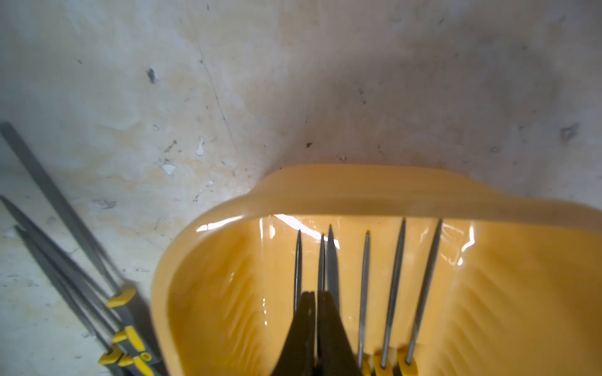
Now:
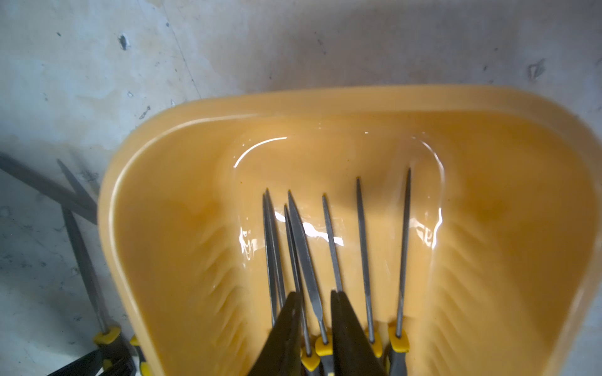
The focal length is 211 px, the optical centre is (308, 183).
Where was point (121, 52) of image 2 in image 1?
[149, 85]
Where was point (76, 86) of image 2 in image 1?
[97, 115]
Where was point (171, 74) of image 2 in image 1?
[201, 110]
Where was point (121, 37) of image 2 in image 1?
[150, 70]
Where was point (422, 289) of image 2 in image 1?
[434, 322]
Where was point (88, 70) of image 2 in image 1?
[111, 100]
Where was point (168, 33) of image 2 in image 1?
[201, 70]
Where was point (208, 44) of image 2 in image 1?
[244, 85]
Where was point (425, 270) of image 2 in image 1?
[439, 305]
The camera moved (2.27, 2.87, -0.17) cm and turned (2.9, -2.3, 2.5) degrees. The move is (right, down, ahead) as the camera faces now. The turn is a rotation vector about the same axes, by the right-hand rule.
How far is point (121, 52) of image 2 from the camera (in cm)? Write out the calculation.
Match in image 1: (149, 85)
Lens distortion: small, but non-square pixels can throw off triangulation
Depth by eye ≈ 11.4 cm
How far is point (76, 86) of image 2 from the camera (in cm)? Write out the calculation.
Match in image 1: (97, 115)
Lens distortion: small
Corrected for the turn = (97, 115) rotated by (-2.9, 2.3, -2.5) degrees = (114, 137)
Disparity in y = 137 - 86 = 51 px
Pixels from centre = 137 - 183 = -46 px
Depth = (focal length * move down - pixels from centre * move ahead) / disparity = (211 * 2.87 - (-46) * (-0.17)) / 51 = (605.57 - 7.82) / 51 = 597.75 / 51 = 11.7 cm
